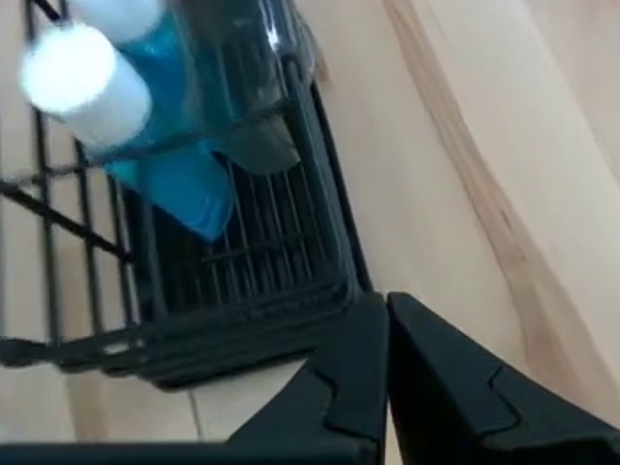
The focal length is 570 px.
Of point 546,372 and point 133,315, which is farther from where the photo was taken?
point 133,315

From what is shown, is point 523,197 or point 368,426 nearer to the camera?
point 368,426

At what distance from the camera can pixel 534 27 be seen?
0.23 m

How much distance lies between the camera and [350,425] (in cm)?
6.1

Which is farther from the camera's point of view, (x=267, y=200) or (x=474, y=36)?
(x=474, y=36)

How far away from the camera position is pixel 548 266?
0.21 metres

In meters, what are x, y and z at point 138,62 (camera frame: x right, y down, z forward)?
(-0.044, -0.043, 0.149)

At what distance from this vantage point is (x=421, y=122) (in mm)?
229

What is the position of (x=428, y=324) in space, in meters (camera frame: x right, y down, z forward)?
(0.019, 0.014, 0.090)

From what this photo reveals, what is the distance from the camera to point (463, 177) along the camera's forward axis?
0.22 m

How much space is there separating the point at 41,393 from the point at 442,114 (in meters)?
0.19

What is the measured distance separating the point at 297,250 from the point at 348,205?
0.03 meters

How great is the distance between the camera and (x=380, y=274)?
0.703 feet

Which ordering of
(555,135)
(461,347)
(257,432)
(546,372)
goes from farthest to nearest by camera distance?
(555,135), (546,372), (461,347), (257,432)

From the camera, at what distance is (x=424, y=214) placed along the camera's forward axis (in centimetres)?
21.8

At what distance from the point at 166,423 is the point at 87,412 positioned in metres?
0.03

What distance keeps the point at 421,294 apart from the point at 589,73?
11.3cm

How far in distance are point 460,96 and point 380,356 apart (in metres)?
0.17

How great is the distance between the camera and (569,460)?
0.04 m

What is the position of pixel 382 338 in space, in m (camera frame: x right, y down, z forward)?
(0.011, 0.015, 0.084)

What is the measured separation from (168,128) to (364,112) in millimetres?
103

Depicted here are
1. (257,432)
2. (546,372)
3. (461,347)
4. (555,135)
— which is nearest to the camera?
(257,432)

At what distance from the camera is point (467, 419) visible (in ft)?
0.20
